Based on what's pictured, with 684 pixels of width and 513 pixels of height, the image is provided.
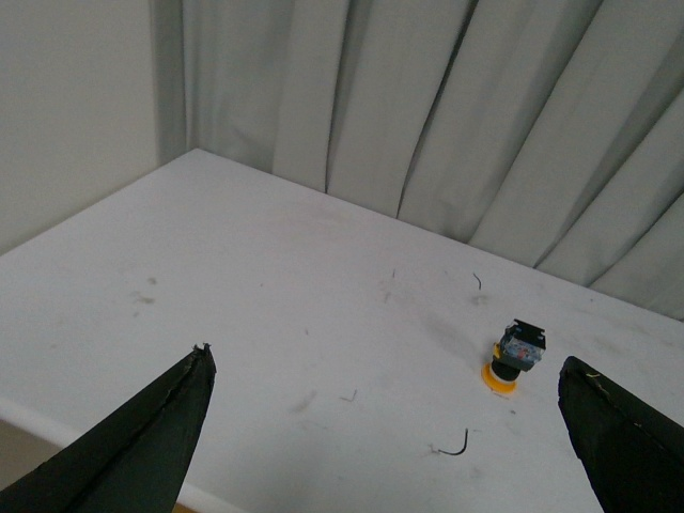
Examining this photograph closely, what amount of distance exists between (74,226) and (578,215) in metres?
0.655

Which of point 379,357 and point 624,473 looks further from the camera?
point 379,357

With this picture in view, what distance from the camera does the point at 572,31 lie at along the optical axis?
0.462 metres

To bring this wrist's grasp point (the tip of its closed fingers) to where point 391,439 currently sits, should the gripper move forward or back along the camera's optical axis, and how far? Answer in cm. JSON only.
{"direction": "forward", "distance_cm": 28.0}

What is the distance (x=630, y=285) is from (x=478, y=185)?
10.67 inches

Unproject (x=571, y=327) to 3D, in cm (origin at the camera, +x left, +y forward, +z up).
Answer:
(-30.6, 56.8, -8.8)

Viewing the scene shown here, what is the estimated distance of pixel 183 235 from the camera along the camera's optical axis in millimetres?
546

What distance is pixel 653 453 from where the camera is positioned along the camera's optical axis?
0.072 metres

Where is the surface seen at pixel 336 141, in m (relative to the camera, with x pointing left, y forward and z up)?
(0.010, 0.636, 0.180)

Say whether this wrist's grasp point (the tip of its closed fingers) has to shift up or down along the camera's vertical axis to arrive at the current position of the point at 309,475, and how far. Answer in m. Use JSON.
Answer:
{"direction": "down", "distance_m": 0.150}

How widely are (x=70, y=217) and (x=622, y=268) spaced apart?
750mm

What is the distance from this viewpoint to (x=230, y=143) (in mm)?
705

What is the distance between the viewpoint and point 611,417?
0.267 feet

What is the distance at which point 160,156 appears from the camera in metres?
0.655

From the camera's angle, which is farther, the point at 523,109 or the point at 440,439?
the point at 523,109

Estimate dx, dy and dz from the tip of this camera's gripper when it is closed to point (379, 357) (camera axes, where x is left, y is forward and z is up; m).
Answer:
(-0.031, 0.354, -0.080)

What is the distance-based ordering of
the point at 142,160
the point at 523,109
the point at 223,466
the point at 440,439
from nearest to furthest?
the point at 223,466, the point at 440,439, the point at 523,109, the point at 142,160

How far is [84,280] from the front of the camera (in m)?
0.450

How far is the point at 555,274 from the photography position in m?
0.652

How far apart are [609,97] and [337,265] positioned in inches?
14.64

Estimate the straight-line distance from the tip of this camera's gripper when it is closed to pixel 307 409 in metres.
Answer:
0.309

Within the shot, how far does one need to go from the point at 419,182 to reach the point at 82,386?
1.584 ft

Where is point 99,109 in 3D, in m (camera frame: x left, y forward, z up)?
(0.293, 0.509, 0.184)

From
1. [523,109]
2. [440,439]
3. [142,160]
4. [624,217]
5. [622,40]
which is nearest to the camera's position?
[440,439]

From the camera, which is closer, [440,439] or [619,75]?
[440,439]

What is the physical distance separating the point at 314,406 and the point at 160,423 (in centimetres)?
33.2

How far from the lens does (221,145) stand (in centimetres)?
71.4
